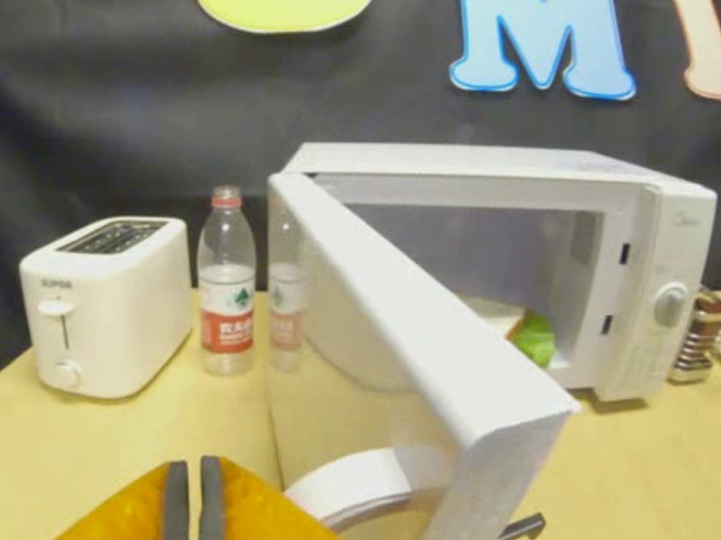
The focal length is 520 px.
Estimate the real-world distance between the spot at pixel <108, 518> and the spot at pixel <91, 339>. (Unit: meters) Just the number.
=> 0.408
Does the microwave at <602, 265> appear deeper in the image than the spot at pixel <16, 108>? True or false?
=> False.
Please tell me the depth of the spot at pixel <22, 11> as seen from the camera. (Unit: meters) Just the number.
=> 0.628
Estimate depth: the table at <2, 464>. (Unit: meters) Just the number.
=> 0.352
